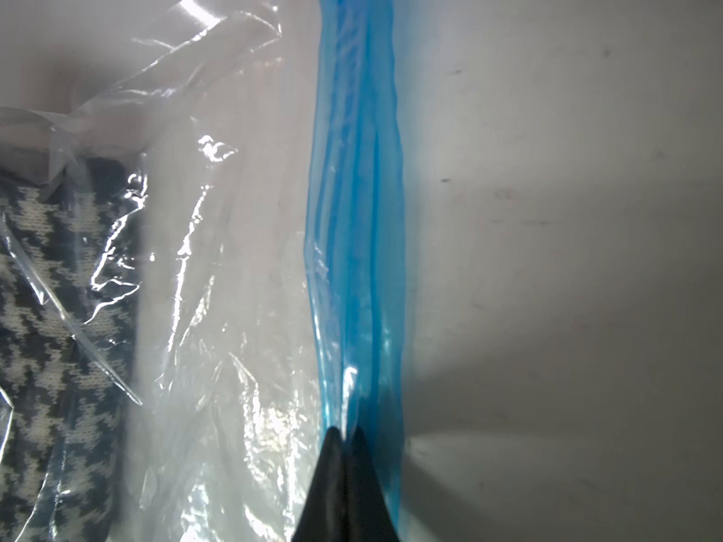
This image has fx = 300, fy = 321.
| depth of point 497,220 | 7 cm |
| depth of point 330,58 | 9 cm |
| depth of point 171,197 | 12 cm |
| depth of point 322,467 | 8 cm |
| depth of point 509,240 | 7 cm |
| depth of point 554,371 | 7 cm |
| distance camera to point 405,340 | 9 cm |
